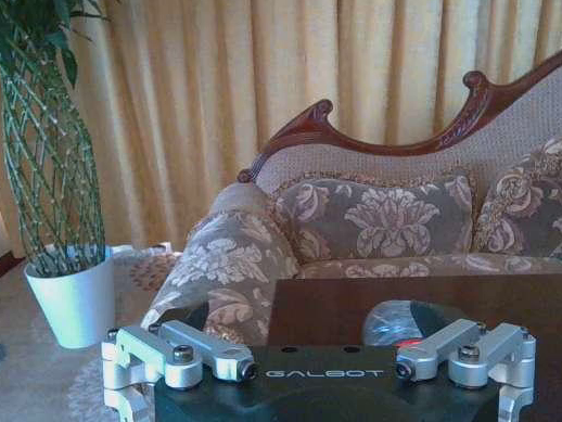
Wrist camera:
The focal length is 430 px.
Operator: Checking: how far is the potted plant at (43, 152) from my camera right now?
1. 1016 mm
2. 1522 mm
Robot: 2. 1522 mm
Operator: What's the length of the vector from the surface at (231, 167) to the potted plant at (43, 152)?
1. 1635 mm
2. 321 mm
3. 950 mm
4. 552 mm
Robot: 3. 950 mm
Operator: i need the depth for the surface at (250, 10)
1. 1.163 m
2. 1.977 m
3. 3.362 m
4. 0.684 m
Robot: 2. 1.977 m
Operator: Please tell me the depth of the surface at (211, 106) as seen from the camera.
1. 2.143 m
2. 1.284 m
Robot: 1. 2.143 m
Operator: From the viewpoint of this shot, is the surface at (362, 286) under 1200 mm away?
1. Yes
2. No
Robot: 1. Yes
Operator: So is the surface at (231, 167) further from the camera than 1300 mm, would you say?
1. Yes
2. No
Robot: 1. Yes
